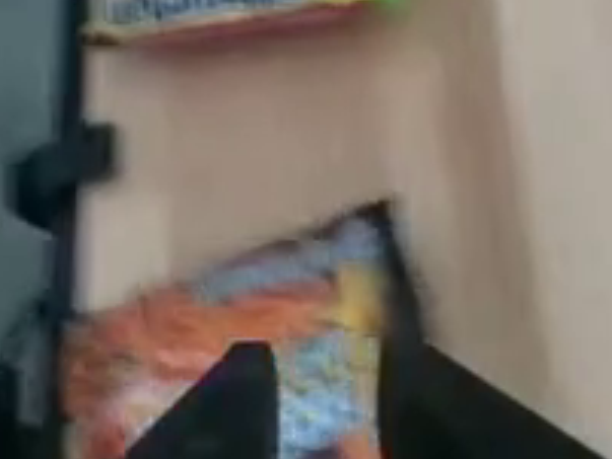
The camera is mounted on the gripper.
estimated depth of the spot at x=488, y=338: 13 inches
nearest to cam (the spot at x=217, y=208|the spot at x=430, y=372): the spot at x=430, y=372
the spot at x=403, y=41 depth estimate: 15 inches
